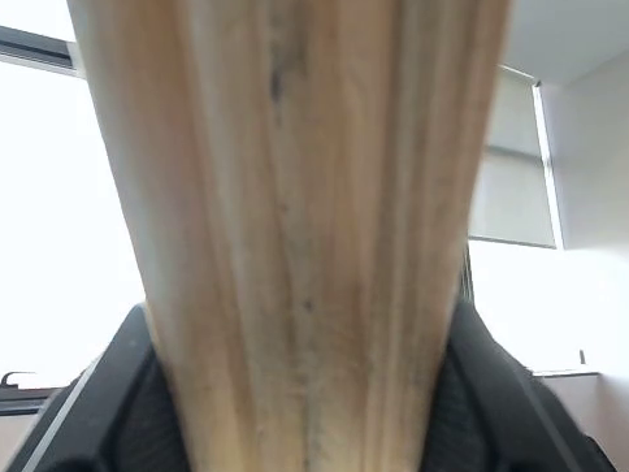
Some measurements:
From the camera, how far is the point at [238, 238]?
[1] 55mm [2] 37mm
1
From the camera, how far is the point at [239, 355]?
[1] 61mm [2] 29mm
1
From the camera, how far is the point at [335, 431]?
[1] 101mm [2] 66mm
2
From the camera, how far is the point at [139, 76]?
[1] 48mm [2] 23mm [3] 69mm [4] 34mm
1
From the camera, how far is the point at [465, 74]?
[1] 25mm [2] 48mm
2
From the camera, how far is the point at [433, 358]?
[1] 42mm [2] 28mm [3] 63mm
3
